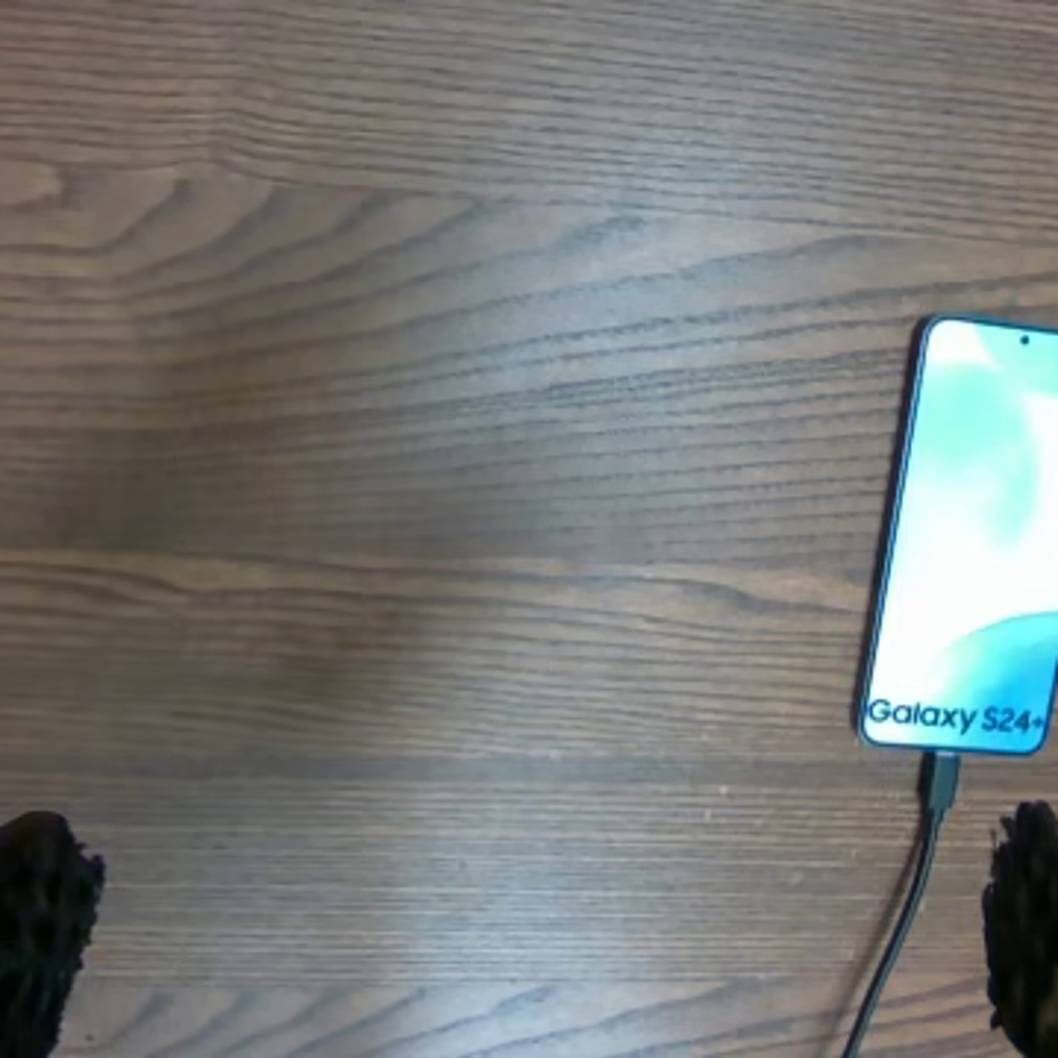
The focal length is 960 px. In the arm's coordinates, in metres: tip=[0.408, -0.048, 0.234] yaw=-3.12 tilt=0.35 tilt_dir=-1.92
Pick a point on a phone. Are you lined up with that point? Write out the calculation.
Phone: at (1015, 383)
Where the gripper would land: (458, 539)
Error right in the picture ≈ 0.195 m
Error up in the picture ≈ 0.056 m
Picture right, in the arm's axes = (cos(yaw), sin(yaw)) = (cos(-3.12), sin(-3.12)) = (-1.000, -0.022)
Picture up, in the arm's axes = (-sin(yaw), cos(yaw)) = (0.022, -1.000)
Move = error right * picture right + error up * picture up = 0.195 * (-1.000, -0.022) + 0.056 * (0.022, -1.000) = (-0.194, -0.060) m
Target = tip + move = (0.408, -0.048) + (-0.194, -0.060) = (0.214, -0.108) m
Length of the move = sqrt((-0.194)^2 + (-0.060)^2) = 0.203 m
Lined up (within 0.02 m)? 0.203 >= 0.02, so no
